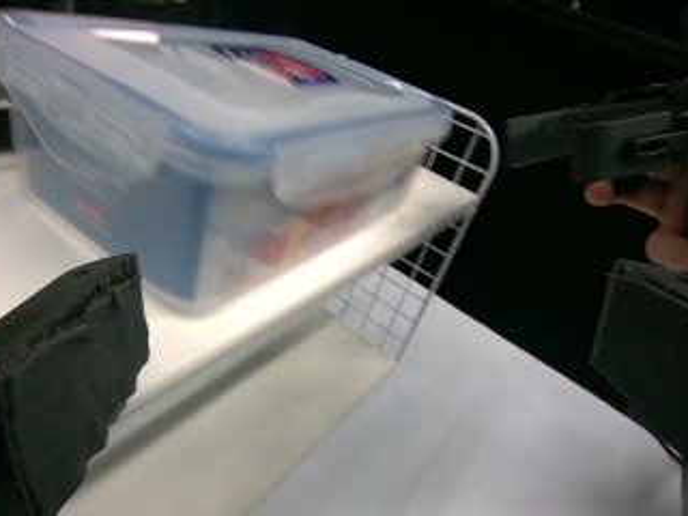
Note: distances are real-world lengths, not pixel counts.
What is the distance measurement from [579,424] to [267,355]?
337 mm

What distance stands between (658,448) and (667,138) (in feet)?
1.429

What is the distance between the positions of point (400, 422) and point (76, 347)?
0.389 m

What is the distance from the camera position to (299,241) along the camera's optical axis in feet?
0.713

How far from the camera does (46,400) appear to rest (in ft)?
0.200

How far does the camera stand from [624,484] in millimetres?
443

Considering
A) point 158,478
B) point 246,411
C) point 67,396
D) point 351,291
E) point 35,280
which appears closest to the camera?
point 67,396

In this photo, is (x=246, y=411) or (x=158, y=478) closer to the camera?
(x=158, y=478)

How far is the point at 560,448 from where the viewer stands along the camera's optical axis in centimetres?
45.7

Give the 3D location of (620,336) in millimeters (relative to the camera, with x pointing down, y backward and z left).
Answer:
(14, -86, -50)

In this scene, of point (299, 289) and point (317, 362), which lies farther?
point (317, 362)

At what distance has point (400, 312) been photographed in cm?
55.8

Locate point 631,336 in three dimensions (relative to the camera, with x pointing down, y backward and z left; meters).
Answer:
(0.014, -0.083, -0.050)

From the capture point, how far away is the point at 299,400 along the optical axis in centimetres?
38.5

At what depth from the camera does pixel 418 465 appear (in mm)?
388

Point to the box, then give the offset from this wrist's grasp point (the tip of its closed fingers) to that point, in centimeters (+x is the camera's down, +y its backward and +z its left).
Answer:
(194,138), offset (-4.5, -3.7, 5.5)

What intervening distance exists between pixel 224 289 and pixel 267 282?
0.027 meters

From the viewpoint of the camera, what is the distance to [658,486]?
0.455 metres
